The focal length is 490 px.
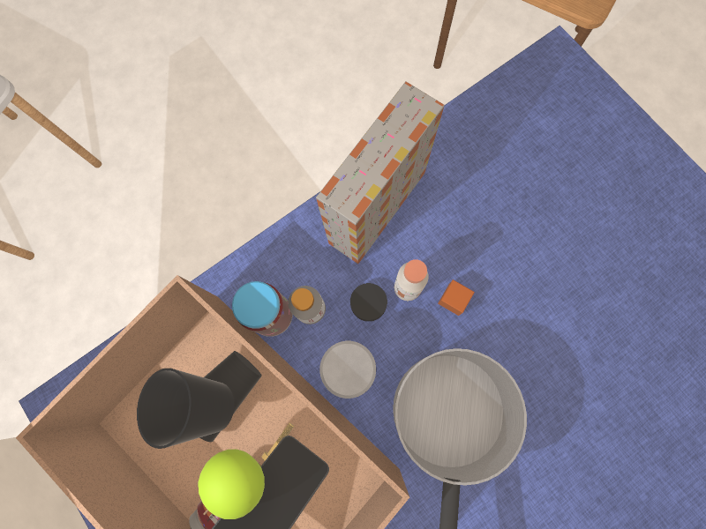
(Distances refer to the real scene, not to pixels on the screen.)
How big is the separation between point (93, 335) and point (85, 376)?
110.6 centimetres

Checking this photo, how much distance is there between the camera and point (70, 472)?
0.579m

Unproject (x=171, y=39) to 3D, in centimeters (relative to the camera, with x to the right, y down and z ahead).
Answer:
(-67.4, -83.7, 180.3)

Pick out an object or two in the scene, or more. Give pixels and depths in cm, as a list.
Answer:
- can (348, 369): 63.2 cm
- cap (368, 301): 74.0 cm
- pot (460, 420): 71.5 cm
- bottle (306, 304): 66.4 cm

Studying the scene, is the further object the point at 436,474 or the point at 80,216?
the point at 80,216

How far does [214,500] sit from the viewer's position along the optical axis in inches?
21.66

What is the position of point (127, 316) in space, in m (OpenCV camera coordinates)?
(-0.730, 0.170, 1.572)

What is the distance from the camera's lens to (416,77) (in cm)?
174.1

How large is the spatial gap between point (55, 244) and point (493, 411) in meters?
1.545

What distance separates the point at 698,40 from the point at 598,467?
176.0 centimetres

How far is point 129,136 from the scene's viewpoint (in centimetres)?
171.7

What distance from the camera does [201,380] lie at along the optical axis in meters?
0.595

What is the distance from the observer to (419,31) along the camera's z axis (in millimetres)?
1784

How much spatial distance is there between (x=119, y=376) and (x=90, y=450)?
103 millimetres

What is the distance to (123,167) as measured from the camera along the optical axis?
1.691 m

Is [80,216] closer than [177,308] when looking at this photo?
No

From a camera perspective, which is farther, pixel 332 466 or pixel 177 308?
pixel 332 466

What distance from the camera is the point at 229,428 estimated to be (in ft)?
2.367
